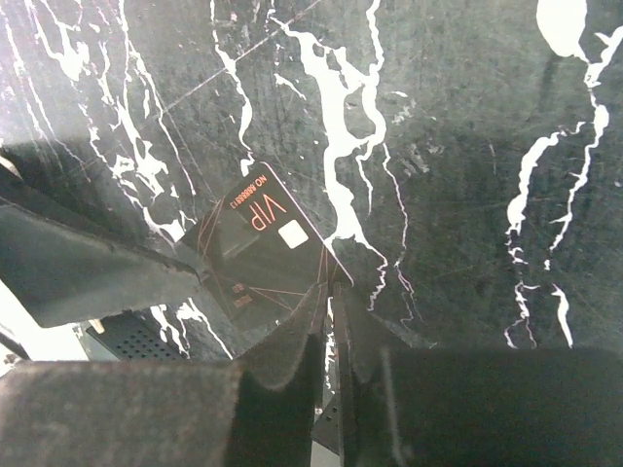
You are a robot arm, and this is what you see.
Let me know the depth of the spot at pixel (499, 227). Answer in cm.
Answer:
The camera is 10.7 centimetres from the spot at pixel (499, 227).
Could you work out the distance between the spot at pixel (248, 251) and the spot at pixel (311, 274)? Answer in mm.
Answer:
~31 millimetres
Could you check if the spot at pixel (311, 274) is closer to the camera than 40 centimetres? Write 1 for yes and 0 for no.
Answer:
1
